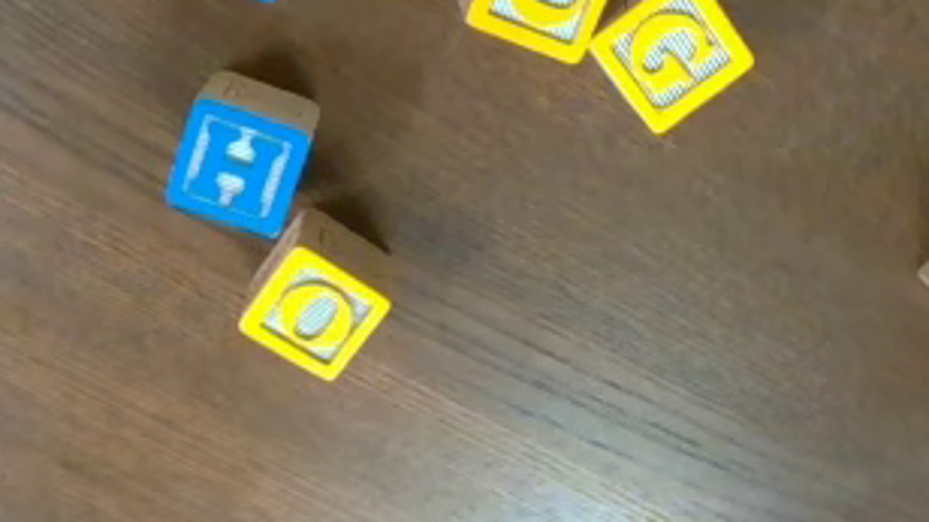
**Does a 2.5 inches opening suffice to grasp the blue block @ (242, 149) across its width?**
yes

